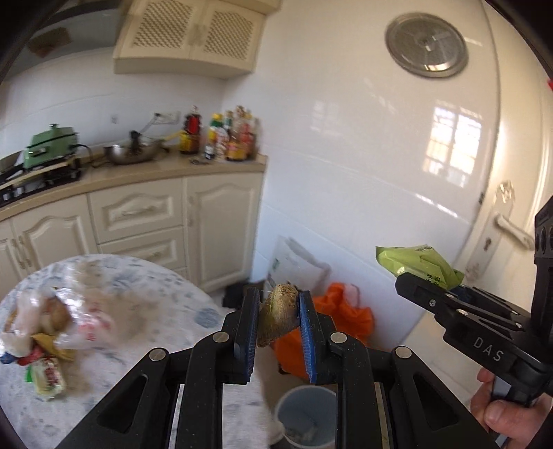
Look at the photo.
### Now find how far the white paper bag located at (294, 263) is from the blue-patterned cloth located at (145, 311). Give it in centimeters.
64.6 cm

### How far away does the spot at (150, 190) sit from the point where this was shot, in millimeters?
707 mm

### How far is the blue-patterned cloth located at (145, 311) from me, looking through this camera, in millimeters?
274 mm

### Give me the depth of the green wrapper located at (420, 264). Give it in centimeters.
13.9 cm

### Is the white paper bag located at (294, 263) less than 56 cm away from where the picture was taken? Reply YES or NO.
NO

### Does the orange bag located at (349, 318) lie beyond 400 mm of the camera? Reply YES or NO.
YES

